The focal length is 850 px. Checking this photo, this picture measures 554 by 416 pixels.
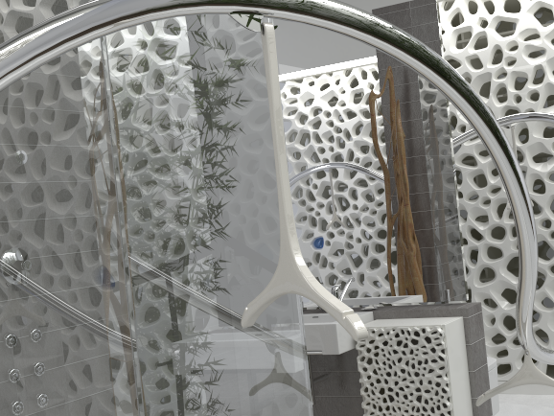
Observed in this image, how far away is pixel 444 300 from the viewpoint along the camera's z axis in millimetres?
4308

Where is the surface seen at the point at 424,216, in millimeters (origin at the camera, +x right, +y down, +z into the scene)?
(760, 42, 4348)

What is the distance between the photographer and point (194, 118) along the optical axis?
8.12 ft

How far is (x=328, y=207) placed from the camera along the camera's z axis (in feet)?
15.3

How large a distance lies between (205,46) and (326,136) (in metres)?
2.15

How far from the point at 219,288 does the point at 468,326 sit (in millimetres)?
1984

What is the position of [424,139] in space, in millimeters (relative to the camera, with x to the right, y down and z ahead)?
(757, -353, 4330)

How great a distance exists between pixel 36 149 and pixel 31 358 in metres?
0.57

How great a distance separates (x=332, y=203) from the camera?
4646 millimetres

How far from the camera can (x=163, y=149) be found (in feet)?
7.72

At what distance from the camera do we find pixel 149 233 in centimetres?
227

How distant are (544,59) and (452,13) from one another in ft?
2.78

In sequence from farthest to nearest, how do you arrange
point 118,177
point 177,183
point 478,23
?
1. point 478,23
2. point 177,183
3. point 118,177

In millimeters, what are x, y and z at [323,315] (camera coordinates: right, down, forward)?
(248, 572, 4504)

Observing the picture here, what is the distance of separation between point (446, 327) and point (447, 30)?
3.34 m

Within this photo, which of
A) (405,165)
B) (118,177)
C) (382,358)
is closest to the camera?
(118,177)

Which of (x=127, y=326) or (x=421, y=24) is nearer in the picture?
(x=127, y=326)

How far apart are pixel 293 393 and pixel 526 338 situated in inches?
35.7

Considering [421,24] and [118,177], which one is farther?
[421,24]

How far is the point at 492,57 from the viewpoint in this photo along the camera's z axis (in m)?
6.43

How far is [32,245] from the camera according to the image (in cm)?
239

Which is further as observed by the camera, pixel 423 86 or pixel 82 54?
pixel 423 86

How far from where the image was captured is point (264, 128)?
2.77 metres
